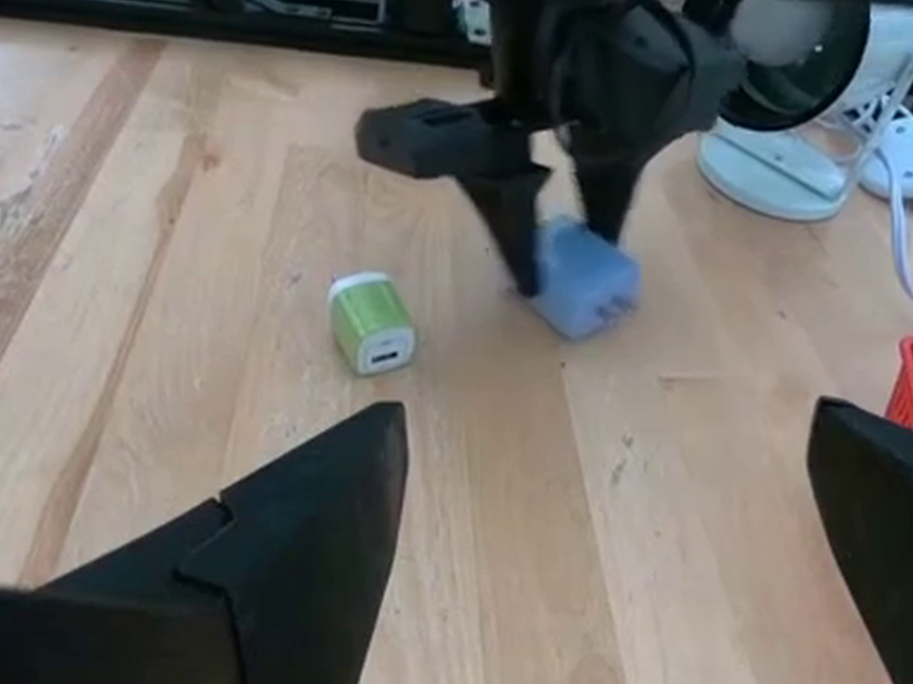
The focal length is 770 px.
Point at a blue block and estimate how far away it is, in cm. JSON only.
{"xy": [587, 296], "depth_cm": 35.5}
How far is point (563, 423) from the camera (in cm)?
32.8
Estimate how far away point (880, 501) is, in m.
0.086
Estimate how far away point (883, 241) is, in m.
0.484
